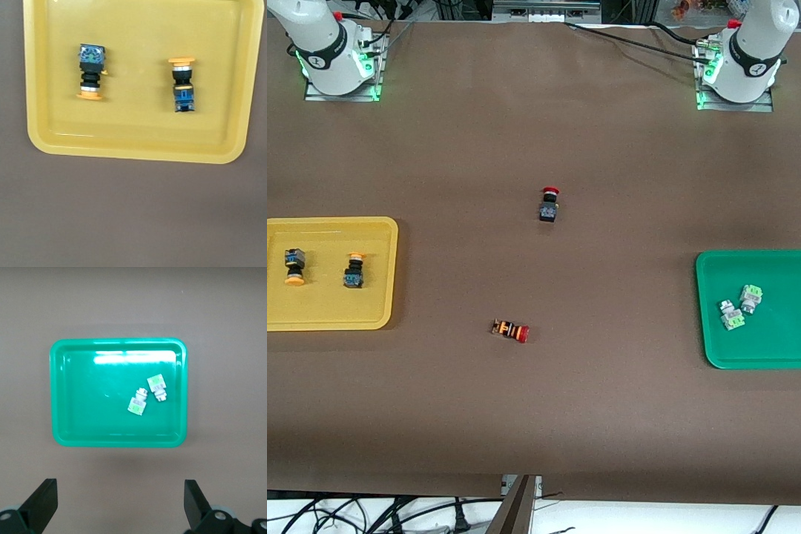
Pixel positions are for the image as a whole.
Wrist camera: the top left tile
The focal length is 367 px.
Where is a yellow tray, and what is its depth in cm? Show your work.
Pixel: (137, 133)
Endpoints: (24, 58), (255, 74)
Size in pixels = √((255 − 24)² + (74 − 58)²) = 232 px
Physical size ≈ 33.5 cm
Distance from the camera = focal length × physical size ÷ size in pixels = 367 × 33.5 ÷ 232 = 53.0 cm
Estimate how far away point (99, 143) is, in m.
0.576
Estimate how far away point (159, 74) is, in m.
0.558
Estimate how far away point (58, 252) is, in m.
0.645
